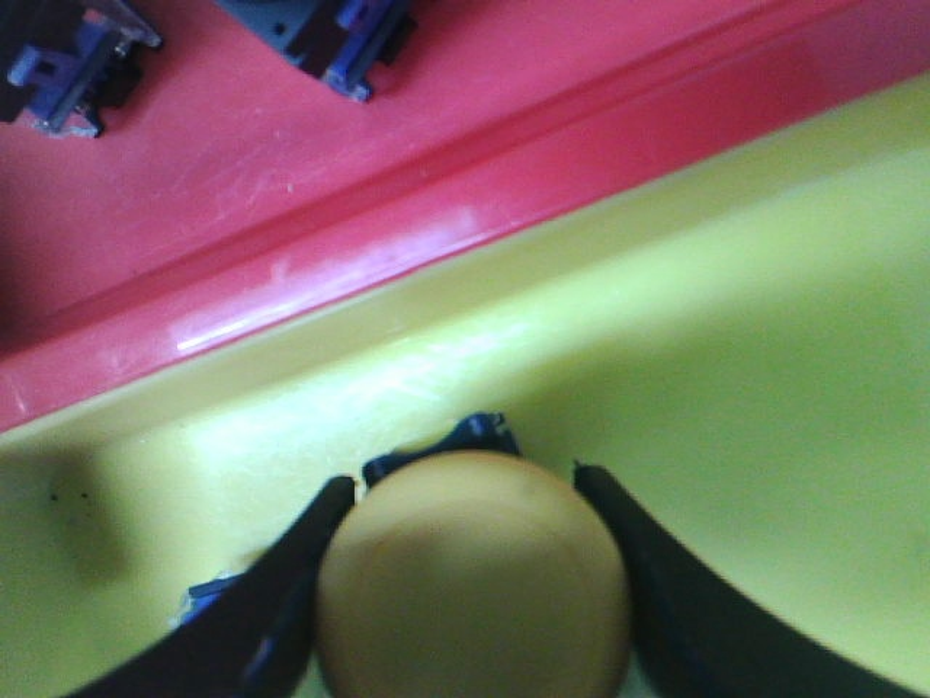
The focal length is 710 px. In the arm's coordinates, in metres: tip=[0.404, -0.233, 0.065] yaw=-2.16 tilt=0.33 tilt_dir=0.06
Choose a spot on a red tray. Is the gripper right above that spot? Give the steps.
Red tray: pixel (243, 199)
Spot straight below the gripper: (478, 528)
Offset right in the picture ≈ -0.063 m
Offset up in the picture ≈ 0.059 m
Picture right, in the arm's axes = (cos(yaw), sin(yaw)) = (cos(-2.16), sin(-2.16)) = (-0.556, -0.831)
Picture up, in the arm's axes = (-sin(yaw), cos(yaw)) = (0.831, -0.556)
Move = offset right × picture right + offset up × picture up = -0.063 × (-0.556, -0.831) + 0.059 × (0.831, -0.556) = (0.084, 0.020) m
New position = tip + move = (0.404, -0.233) + (0.084, 0.020) = (0.488, -0.213) m
Distance to move = √(0.084² + 0.020²) = 0.086 m
Lined up (within 0.02 m)? 0.086 ≥ 0.02, so no
